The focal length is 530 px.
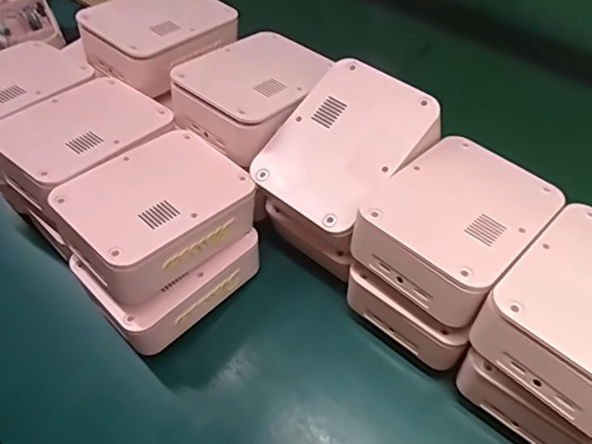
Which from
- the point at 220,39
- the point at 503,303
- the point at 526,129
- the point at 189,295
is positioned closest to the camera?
the point at 503,303

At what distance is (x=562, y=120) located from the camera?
60.3 cm

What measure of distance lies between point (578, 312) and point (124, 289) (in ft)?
0.924

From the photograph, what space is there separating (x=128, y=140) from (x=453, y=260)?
268 millimetres

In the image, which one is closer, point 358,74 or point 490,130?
point 358,74

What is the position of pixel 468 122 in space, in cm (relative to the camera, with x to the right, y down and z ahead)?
(19.7, -11.3, 60.9)

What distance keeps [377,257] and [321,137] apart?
10.4 cm

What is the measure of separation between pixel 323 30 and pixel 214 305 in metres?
0.657

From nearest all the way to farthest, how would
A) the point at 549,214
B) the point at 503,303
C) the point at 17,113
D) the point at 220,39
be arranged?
the point at 503,303 → the point at 549,214 → the point at 17,113 → the point at 220,39

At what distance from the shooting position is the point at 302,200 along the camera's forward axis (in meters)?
0.386

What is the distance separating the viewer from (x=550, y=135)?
60.4 cm

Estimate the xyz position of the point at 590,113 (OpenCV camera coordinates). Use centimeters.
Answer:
(33.0, -12.2, 59.9)

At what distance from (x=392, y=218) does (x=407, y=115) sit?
8.8cm

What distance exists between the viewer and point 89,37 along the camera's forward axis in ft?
1.603

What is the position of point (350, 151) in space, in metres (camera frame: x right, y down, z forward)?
(0.040, -0.052, 0.392)

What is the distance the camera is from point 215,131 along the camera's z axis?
0.424 meters

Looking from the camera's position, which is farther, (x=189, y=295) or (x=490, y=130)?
(x=490, y=130)

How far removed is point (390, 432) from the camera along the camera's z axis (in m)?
0.379

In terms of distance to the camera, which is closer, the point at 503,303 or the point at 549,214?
the point at 503,303

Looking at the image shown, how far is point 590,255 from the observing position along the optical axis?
0.328m

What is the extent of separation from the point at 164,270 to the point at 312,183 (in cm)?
12.2

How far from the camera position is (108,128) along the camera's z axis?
1.431 ft

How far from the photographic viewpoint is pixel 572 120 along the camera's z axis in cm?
60.1
